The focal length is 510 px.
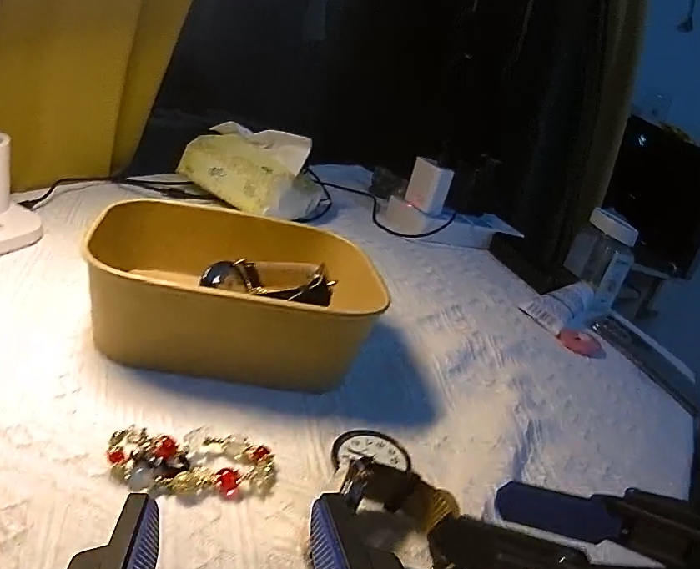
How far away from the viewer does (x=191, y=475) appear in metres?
0.190

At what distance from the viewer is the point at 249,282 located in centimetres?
29.2

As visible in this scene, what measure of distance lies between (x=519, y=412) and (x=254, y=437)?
18.0cm

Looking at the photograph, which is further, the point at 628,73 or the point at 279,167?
the point at 628,73

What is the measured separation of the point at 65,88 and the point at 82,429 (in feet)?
1.102

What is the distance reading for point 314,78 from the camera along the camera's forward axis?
74.8cm

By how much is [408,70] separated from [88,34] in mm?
679

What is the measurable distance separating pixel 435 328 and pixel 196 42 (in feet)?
1.473

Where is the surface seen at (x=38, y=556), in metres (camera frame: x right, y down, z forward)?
(-0.104, 0.092, 0.134)

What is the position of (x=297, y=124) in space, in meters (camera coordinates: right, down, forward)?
(-0.070, -0.241, 0.745)

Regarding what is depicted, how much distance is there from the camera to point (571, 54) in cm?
98.2

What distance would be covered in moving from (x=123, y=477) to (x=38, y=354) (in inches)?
3.70

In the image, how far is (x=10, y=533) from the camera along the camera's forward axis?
13.6 cm

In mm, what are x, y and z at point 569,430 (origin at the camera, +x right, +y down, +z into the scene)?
(161, 95, 335)

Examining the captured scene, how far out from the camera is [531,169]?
1085mm

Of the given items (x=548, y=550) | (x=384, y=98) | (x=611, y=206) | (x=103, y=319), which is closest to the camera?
(x=548, y=550)

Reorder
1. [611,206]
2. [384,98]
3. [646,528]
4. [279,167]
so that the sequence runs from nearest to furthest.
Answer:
[646,528] < [279,167] < [384,98] < [611,206]

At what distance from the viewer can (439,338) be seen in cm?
38.4

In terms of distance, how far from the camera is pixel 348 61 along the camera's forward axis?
793mm

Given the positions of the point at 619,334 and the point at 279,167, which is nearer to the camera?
the point at 279,167

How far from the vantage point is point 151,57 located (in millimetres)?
443

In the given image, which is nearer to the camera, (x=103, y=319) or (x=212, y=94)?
(x=103, y=319)

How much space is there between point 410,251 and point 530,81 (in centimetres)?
74.5
